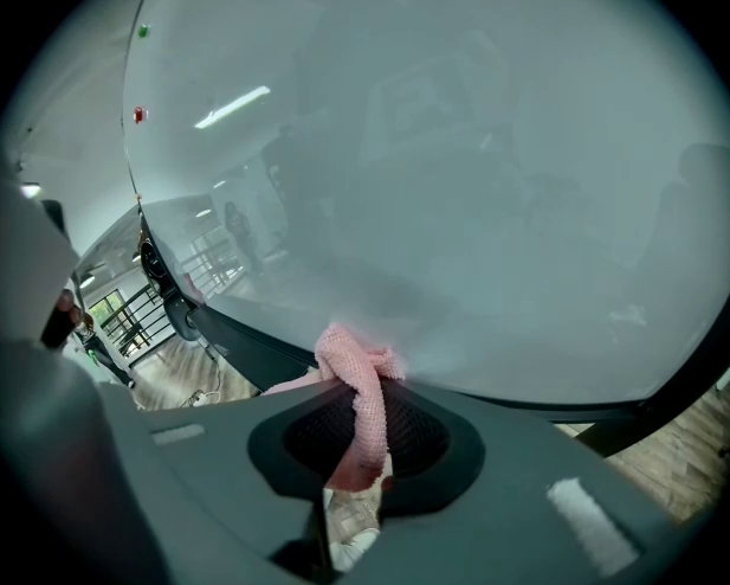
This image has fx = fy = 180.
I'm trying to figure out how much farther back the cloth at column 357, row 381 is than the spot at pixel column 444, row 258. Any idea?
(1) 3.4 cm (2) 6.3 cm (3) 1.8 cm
(1)
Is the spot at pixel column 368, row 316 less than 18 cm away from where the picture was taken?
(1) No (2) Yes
(2)
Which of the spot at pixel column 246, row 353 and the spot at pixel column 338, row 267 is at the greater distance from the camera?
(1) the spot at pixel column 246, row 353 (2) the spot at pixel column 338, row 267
(1)
